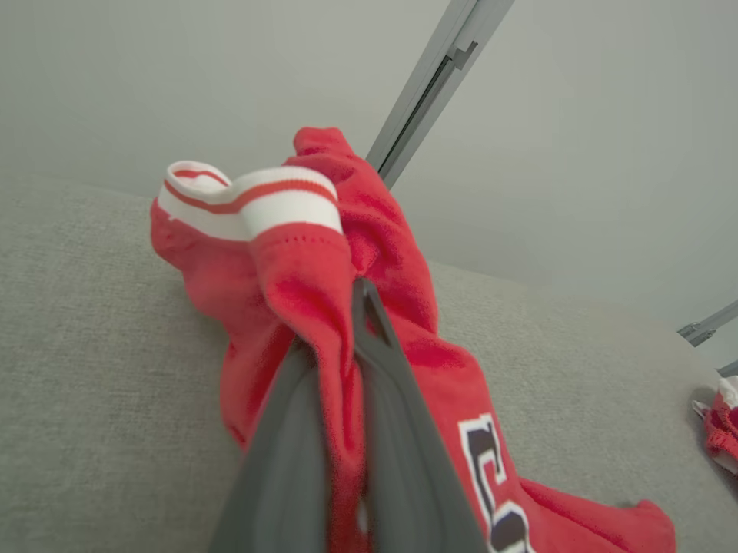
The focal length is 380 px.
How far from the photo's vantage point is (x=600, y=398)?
310 millimetres

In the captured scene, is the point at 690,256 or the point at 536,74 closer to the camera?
the point at 536,74

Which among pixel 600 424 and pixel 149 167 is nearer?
pixel 600 424

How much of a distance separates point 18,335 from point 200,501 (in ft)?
0.344

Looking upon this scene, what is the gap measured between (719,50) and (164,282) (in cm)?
74.5

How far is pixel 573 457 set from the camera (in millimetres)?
246

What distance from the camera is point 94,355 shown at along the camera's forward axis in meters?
0.160

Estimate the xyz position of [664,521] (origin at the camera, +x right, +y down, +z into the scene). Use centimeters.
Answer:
(17.1, 14.2, 21.9)

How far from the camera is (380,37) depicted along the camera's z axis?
1.419 ft

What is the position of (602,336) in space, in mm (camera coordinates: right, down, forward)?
(240, 62, 397)

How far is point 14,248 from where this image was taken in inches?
7.04

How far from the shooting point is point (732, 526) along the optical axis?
0.275 m

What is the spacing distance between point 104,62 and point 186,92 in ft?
0.292

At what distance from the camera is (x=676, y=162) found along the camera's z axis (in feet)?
2.121

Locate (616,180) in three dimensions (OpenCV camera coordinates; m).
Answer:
(0.426, -0.166, 0.655)

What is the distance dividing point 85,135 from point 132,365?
0.440 metres

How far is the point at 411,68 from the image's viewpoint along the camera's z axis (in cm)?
46.6

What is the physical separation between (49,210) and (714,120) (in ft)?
2.823

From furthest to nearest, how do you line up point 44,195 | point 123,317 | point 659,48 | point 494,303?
point 659,48, point 494,303, point 44,195, point 123,317

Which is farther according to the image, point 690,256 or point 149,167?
point 690,256

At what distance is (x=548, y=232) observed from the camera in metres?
0.728

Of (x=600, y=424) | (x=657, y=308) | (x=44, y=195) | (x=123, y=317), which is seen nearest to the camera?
(x=123, y=317)

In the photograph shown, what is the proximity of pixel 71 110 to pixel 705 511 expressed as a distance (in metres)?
0.723
